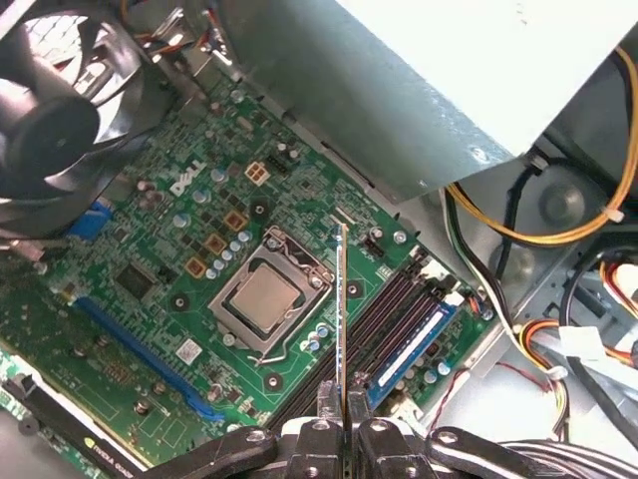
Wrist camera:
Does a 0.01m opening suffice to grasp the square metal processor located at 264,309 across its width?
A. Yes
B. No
B
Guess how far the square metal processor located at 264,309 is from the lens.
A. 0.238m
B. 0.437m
A
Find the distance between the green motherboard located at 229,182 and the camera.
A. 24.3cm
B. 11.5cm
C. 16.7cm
A
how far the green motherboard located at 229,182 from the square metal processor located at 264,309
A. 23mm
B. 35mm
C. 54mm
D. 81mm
D
